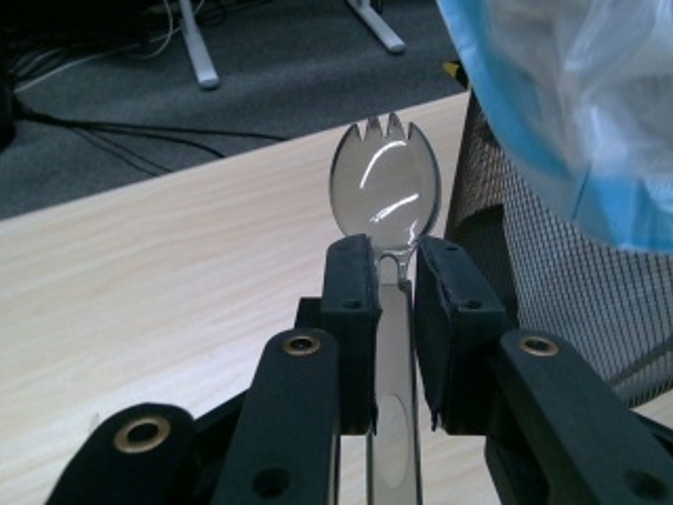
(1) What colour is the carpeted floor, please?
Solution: Dark grey.
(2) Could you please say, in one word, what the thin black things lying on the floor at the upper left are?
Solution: Cables
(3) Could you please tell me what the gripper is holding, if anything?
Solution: The gripper is holding a translucent plastic spork.
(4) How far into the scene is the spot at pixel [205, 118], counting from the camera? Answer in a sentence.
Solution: It's about 151.9 centimetres away.
